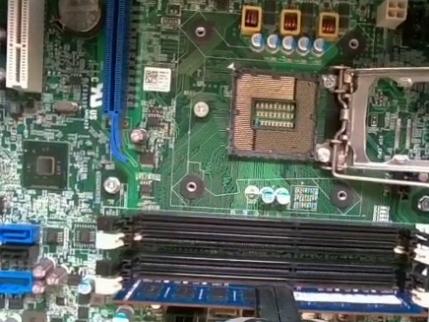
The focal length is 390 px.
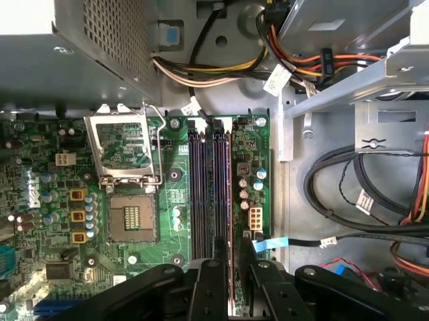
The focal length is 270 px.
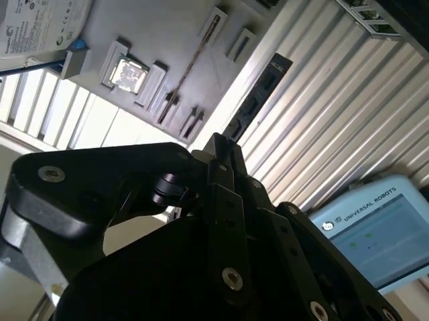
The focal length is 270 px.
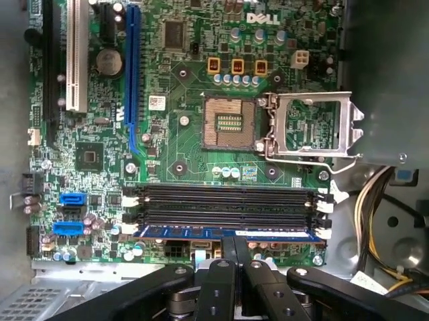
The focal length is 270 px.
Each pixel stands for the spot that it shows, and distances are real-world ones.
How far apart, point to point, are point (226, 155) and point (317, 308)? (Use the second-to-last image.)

About 8.7 centimeters

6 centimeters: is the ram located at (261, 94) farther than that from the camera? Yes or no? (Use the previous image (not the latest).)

Yes

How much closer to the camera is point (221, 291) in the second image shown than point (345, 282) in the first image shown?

9.7 centimeters

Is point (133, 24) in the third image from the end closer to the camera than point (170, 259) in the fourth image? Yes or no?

Yes

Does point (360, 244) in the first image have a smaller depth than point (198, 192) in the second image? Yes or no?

Yes

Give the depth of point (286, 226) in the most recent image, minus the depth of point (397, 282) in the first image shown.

3.0 centimeters

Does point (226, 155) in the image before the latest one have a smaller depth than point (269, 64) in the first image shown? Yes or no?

Yes

